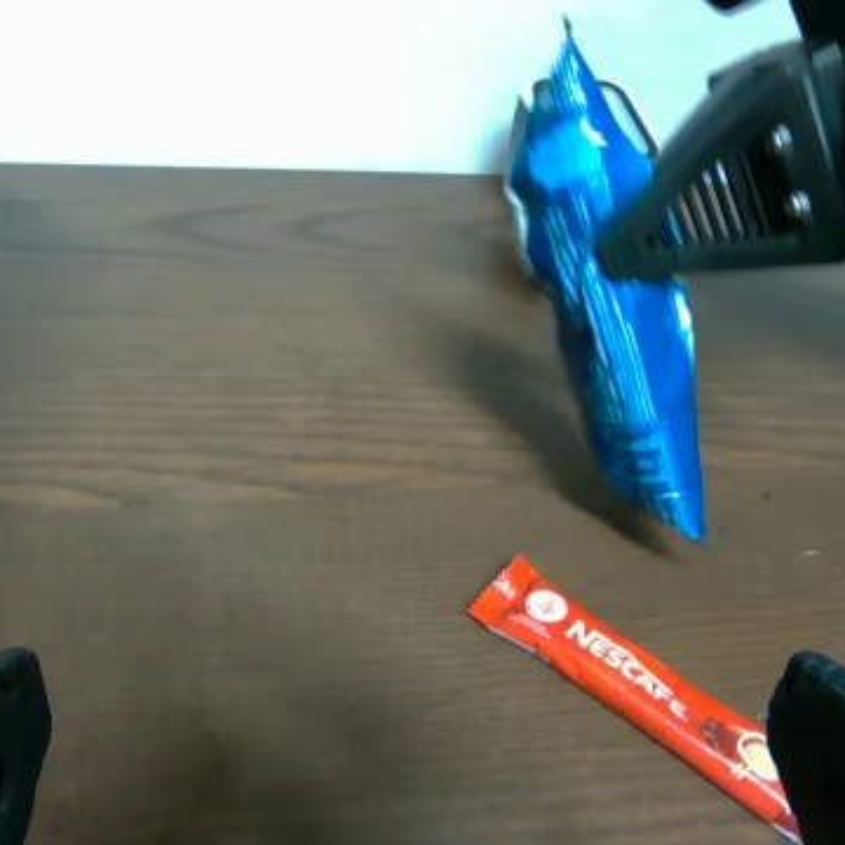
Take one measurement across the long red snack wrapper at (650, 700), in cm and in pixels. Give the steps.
Actual size ≈ 2.3 cm
Edge pixels: (634, 724), (670, 672)
Size in the image = √((670 - 634)² + (724 - 672)²) = 63 px
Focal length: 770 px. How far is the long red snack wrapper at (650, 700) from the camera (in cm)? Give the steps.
Depth = focal length · actual size / size in the image = 770 · 2.3 / 63 = 28.1 cm
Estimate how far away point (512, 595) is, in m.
0.289
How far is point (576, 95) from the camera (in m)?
0.253
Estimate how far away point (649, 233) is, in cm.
24.9
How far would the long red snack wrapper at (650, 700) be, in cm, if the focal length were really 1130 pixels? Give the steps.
Depth = focal length · actual size / size in the image = 1130 · 2.3 / 63 = 41.3 cm
